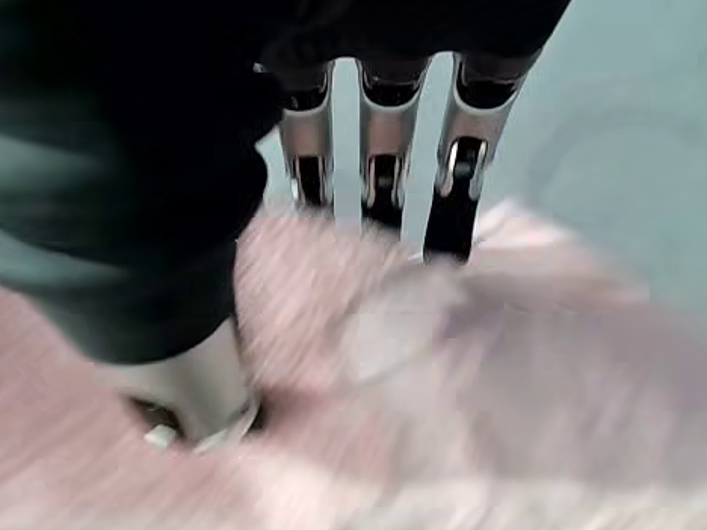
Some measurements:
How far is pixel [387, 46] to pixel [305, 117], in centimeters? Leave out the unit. 5.9
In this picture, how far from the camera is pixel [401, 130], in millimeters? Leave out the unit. 145
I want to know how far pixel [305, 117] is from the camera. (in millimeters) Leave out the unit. 131
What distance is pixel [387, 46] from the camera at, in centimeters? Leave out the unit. 7.6
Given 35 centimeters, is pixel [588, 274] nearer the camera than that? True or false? True.
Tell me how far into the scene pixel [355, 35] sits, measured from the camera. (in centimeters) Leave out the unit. 7.2
